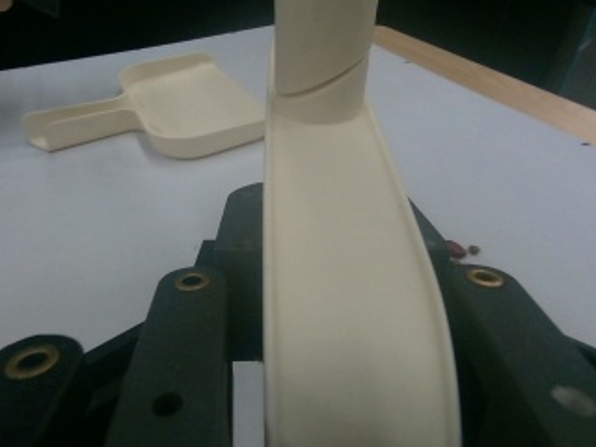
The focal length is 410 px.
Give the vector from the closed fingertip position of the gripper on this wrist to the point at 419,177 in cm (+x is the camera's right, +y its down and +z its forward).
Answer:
(7.6, -3.7, 15.8)

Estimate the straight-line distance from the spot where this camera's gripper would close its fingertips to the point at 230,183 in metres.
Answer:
0.168

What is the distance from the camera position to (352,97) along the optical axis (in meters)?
0.108

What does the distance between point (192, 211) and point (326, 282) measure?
7.49 inches

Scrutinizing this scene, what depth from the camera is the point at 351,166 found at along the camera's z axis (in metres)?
0.094

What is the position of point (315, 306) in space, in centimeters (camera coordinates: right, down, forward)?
(0.3, 1.4, 6.9)

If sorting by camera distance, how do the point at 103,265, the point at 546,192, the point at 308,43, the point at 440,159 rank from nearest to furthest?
1. the point at 308,43
2. the point at 103,265
3. the point at 546,192
4. the point at 440,159

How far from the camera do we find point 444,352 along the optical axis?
6.5cm

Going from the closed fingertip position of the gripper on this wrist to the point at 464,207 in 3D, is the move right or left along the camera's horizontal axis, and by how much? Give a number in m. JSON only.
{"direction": "right", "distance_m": 0.095}

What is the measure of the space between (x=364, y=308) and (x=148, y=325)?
35 mm

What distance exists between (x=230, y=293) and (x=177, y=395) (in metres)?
0.028

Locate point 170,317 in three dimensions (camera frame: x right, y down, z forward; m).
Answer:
(-0.021, 0.015, 0.066)

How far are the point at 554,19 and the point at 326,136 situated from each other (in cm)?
146.8

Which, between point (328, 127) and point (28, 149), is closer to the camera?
point (328, 127)

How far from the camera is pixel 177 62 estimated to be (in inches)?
16.01

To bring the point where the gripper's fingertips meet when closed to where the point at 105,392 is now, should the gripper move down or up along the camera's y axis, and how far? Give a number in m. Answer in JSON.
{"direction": "down", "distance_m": 0.022}

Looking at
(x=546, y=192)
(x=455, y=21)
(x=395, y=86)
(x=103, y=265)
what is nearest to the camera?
(x=103, y=265)

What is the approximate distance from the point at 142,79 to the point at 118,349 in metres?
0.379

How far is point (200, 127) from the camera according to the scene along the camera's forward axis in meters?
0.325

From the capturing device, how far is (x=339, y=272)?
0.073 meters

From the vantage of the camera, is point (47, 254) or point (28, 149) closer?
point (47, 254)

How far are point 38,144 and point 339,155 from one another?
302 mm

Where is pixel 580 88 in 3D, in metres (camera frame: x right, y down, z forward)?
(0.985, -0.472, 1.437)

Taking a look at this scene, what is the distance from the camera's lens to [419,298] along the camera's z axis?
0.070 meters

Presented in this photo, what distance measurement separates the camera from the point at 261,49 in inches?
18.48

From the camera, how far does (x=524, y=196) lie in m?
0.254
